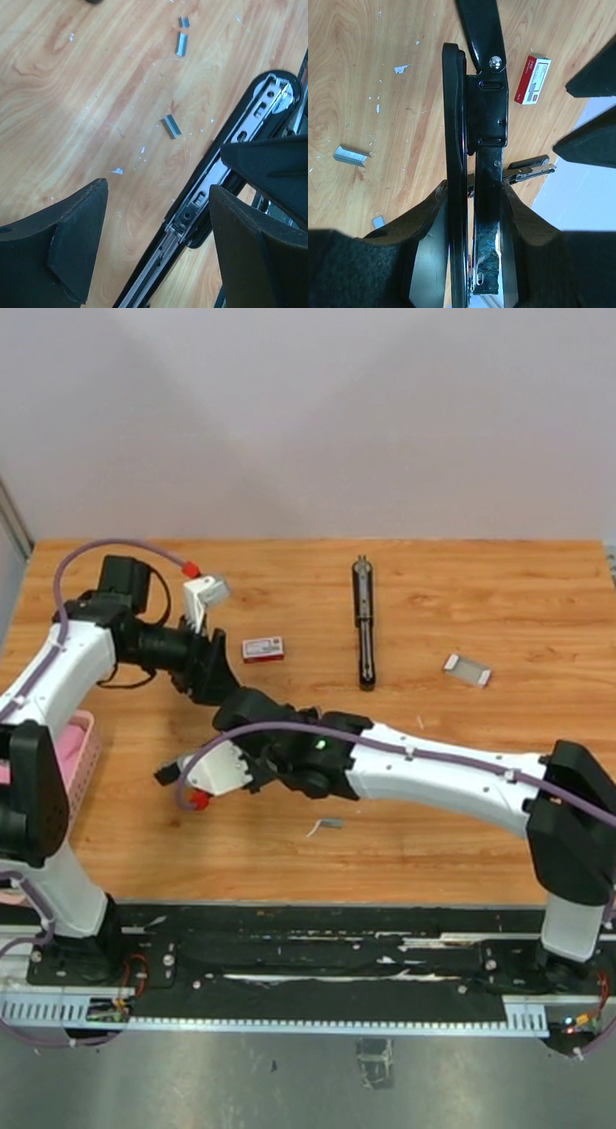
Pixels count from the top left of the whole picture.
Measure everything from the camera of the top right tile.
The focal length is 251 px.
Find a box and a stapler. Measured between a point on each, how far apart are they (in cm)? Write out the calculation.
Box: at (532, 79), depth: about 35.5 cm
Stapler: at (488, 122), depth: about 12.3 cm
Offset across the image: about 11.0 cm
Depth offset = 35.5 - 12.3 = 23.2 cm
Straight-line distance = sqrt(offset across the image^2 + depth offset^2) = sqrt(11.0^2 + 23.2^2) = 25.7 cm
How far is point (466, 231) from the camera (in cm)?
12.8
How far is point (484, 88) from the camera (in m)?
0.120
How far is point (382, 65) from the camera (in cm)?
21.4
